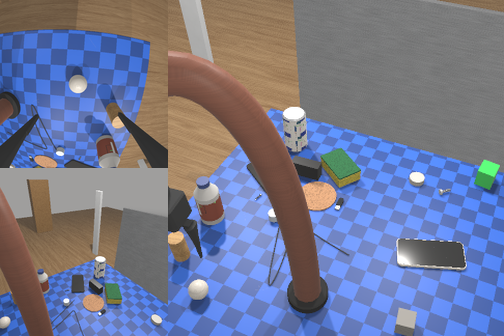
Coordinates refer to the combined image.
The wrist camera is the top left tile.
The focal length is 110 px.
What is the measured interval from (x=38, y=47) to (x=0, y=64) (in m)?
0.14

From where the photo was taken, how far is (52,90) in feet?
0.90

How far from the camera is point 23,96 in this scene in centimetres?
27.5

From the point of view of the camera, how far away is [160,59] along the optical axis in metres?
0.95

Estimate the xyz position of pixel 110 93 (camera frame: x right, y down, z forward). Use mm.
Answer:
(70, 25, 279)

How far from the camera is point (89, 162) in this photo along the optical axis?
0.36 metres

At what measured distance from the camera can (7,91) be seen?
27.1cm

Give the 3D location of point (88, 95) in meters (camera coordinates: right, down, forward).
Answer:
(0.011, 0.030, 0.279)

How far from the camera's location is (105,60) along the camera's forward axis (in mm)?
257

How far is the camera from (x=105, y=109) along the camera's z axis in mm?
291

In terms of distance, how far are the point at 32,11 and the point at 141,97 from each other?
1.13 m

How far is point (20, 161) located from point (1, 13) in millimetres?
1399

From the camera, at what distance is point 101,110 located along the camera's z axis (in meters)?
0.29

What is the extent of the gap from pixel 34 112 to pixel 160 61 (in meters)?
1.25

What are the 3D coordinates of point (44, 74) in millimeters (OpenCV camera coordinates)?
(-101, -25, 261)

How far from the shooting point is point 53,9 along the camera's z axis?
2.630 ft
